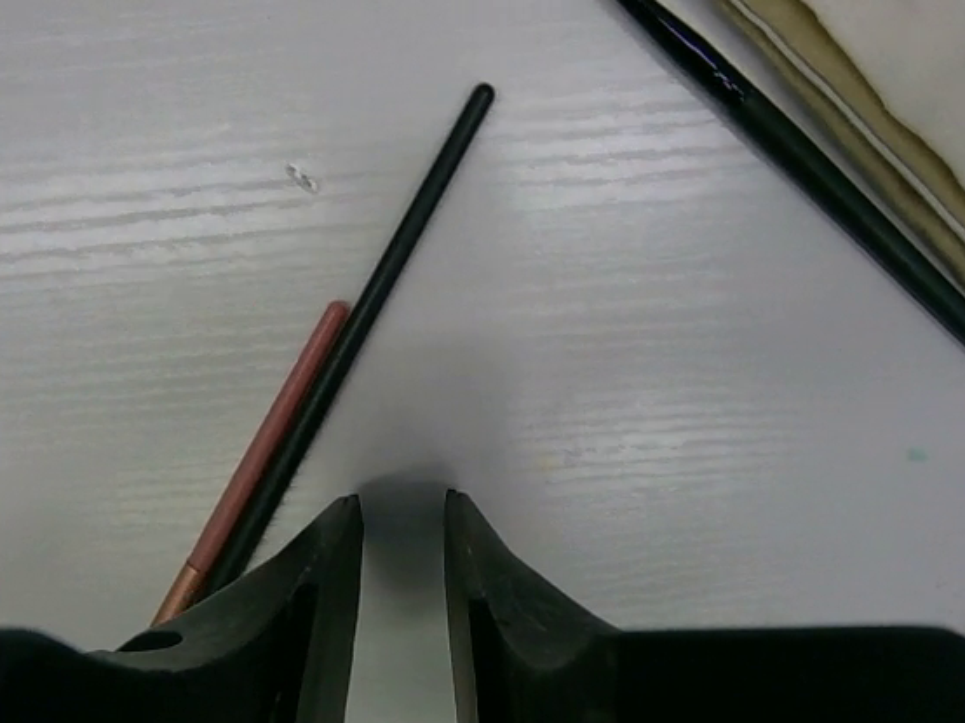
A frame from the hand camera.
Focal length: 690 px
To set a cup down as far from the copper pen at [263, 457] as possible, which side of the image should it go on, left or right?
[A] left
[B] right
[B] right
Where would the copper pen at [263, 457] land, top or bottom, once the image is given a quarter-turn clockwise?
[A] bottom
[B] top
[B] top
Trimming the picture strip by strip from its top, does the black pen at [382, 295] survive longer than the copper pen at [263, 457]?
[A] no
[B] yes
[A] no
